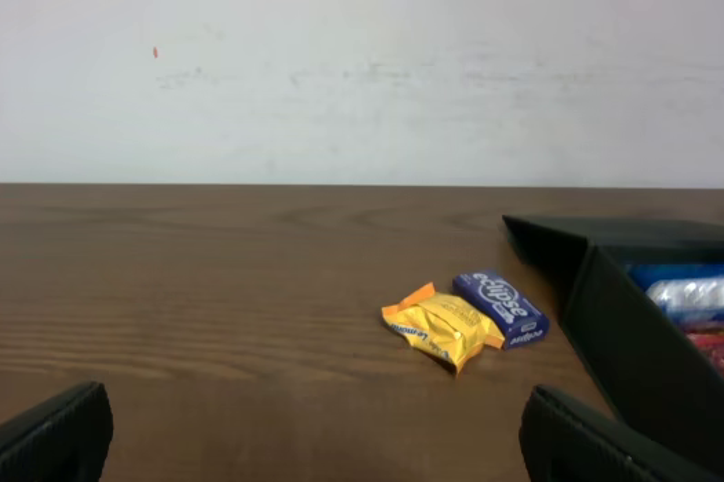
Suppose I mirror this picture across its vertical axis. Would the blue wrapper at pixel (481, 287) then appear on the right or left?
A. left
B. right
A

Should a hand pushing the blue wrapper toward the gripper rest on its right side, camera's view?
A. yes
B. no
A

